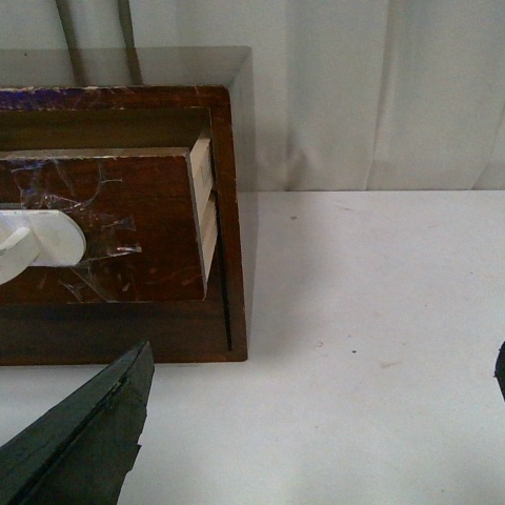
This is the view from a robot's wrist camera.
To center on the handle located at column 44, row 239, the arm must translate left.
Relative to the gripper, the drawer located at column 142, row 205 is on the left.
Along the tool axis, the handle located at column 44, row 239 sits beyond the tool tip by 10cm.
